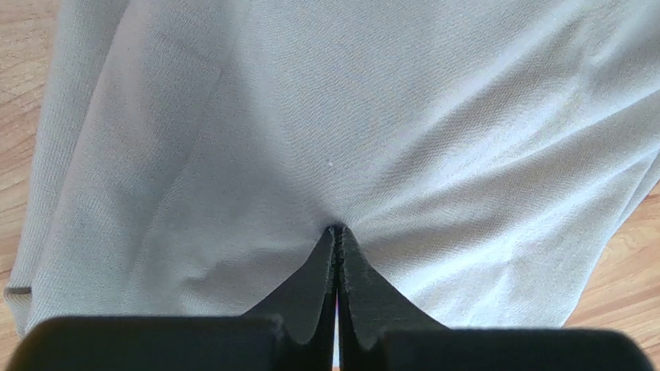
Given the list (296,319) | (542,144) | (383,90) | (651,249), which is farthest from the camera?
(651,249)

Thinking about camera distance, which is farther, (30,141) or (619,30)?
(619,30)

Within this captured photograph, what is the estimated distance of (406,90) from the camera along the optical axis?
0.13 meters

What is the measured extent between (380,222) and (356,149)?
33 mm

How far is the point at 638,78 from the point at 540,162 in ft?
0.14

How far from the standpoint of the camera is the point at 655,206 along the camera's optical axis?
0.20 metres

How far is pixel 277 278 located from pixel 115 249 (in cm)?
5.4

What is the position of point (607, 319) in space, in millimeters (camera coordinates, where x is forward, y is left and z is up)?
(242, -156, -75)

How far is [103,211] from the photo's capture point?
12.9cm

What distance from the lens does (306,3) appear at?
116 mm

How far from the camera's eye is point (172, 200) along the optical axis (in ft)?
0.44

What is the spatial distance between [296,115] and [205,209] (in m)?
0.04

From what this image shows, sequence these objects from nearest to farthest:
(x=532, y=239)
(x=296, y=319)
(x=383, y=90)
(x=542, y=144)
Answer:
(x=296, y=319)
(x=383, y=90)
(x=542, y=144)
(x=532, y=239)

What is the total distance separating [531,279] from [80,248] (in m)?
0.18

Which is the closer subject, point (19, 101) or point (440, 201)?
point (19, 101)

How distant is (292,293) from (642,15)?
148mm

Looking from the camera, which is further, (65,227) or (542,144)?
(542,144)

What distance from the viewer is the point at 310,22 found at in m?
0.12

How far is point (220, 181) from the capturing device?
0.14 m

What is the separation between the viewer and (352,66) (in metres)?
0.13

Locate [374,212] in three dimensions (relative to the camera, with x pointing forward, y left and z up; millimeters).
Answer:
(154, -15, -10)

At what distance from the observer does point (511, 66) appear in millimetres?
140

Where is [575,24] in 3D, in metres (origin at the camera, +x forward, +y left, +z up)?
(0.139, -0.079, 0.052)
